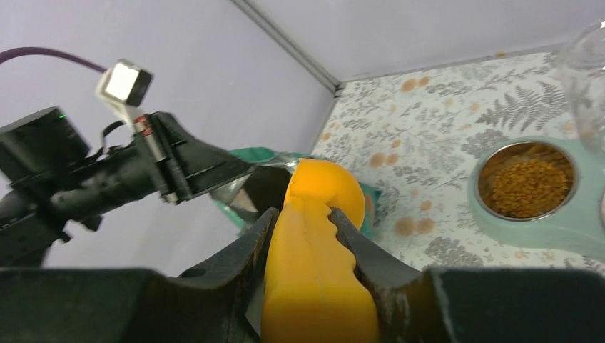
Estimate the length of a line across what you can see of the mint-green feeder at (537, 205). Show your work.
True span ≈ 14.7 cm
Opposite edges: (534, 247), (543, 137)
Span in the image = √((543 − 534)² + (247 − 137)²) = 110 px
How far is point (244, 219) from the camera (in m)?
0.355
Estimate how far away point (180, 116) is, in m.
0.764
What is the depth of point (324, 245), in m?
0.092
